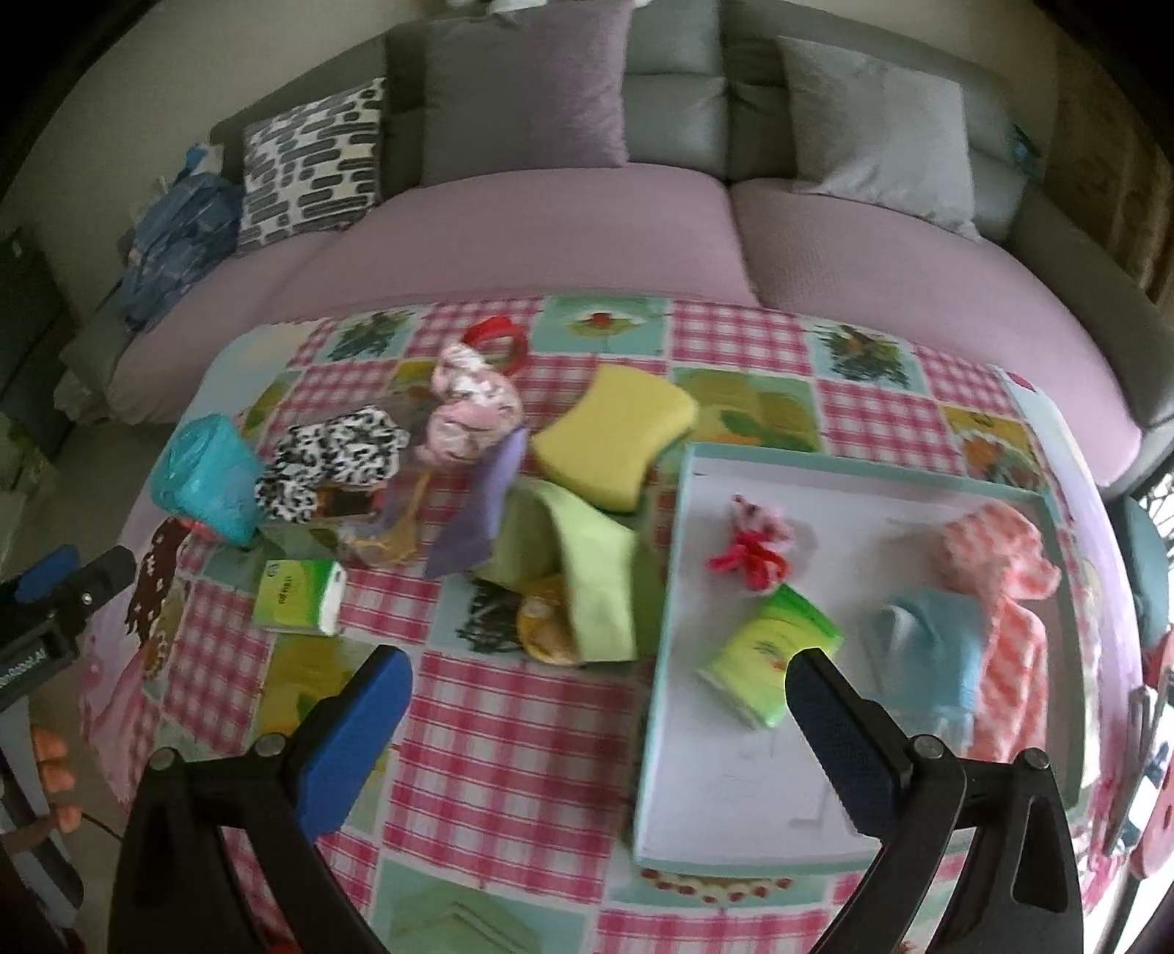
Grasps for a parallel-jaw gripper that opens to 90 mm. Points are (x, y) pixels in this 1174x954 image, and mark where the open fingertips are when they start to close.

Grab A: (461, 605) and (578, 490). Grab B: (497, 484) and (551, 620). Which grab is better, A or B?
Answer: A

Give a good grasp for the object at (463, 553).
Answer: [[502, 615], [567, 480]]

